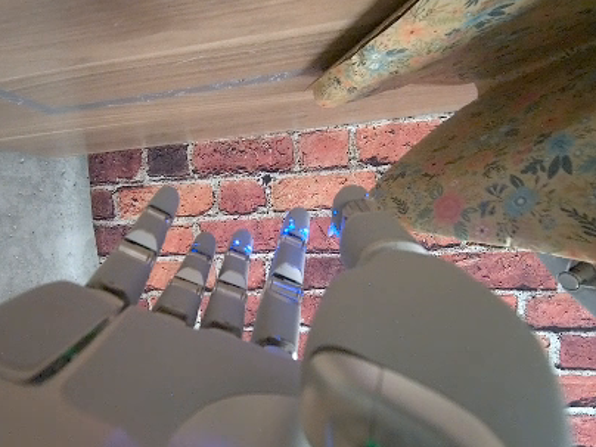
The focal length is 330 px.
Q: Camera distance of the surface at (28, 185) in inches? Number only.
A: 22.0
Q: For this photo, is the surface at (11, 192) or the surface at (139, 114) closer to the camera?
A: surface at (139, 114)
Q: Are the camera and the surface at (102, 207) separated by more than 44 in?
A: no
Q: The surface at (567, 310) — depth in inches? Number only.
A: 23.7
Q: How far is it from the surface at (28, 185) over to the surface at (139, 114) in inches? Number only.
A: 13.7
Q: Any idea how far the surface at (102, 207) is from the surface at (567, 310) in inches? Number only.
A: 33.4
